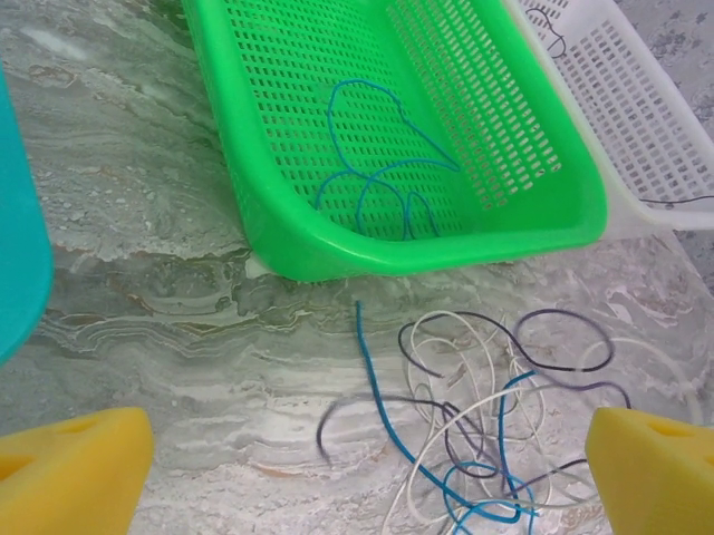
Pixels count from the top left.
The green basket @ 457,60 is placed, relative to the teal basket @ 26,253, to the right in this shot.
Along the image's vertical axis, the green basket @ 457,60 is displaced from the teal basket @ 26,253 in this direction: up.
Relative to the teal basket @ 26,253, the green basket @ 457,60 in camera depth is farther.
